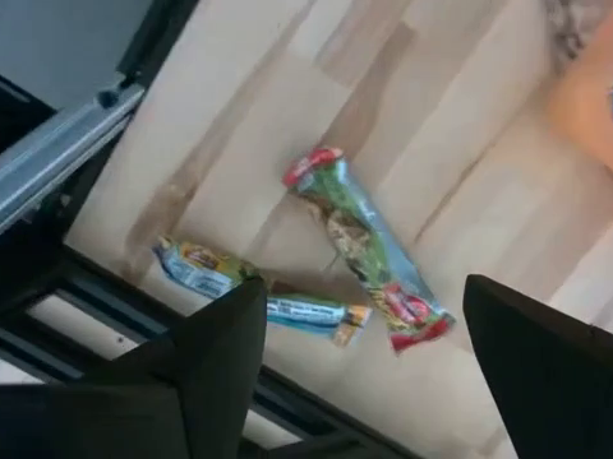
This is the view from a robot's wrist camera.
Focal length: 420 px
Camera-to-spot at pixel (x=475, y=393) range? Use centimetres.
=> 27.0
Camera-to-spot at pixel (x=160, y=130) range? Use centimetres.
=> 24.5
Camera-to-spot at pixel (x=588, y=344) range? Use centimetres.
=> 6.6
Camera-to-spot at pixel (x=530, y=96) range? Use centimetres.
=> 23.0
Camera-to-spot at pixel (x=535, y=219) range? Use centimetres.
=> 24.5
